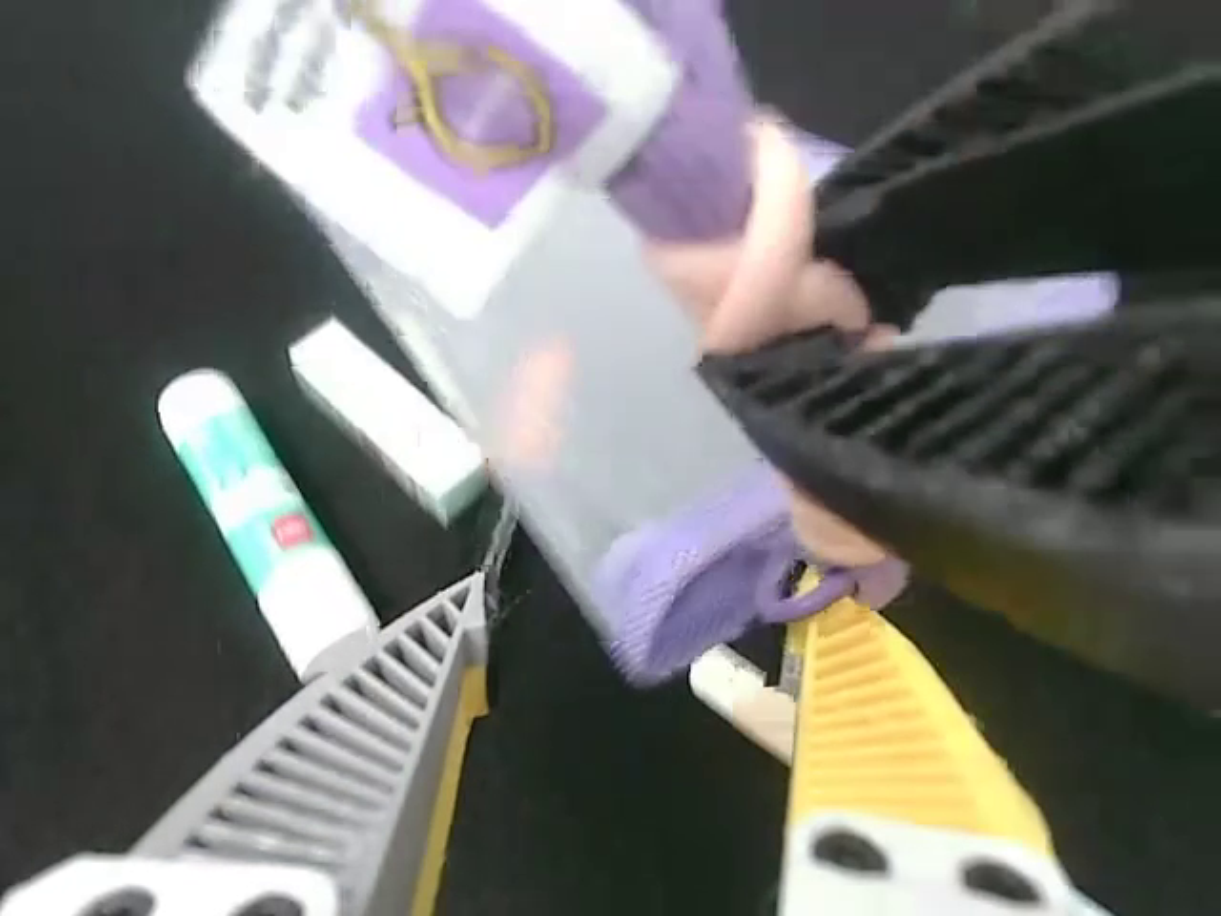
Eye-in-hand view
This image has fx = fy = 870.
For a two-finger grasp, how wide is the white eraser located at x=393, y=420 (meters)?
0.019

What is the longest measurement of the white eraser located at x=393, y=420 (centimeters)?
6.4

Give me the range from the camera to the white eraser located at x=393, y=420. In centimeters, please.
21.9

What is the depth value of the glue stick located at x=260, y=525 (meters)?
0.200

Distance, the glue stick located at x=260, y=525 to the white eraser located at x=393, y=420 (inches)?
1.6

